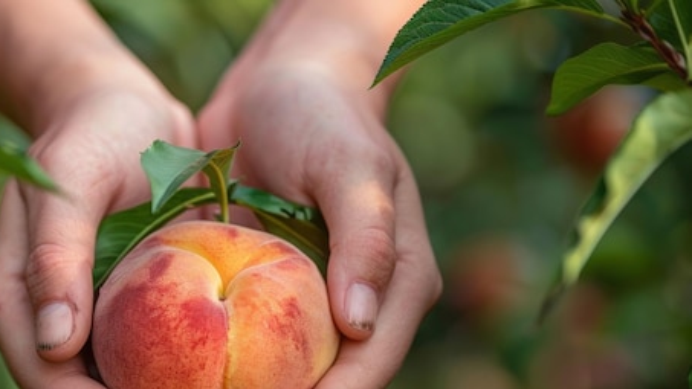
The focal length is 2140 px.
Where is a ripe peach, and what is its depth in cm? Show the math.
Pixel: (214, 328)
Edges: (95, 328), (336, 331)
Size in pixels = √((336 − 95)² + (331 − 328)²) = 241 px
Physical size ≈ 7.8 cm
Depth = focal length × physical size / size in pixels = 2140 × 7.8 / 241 = 69.3 cm
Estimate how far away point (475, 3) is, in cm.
64.2
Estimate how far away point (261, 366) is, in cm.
68.7
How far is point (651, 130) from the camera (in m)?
0.591
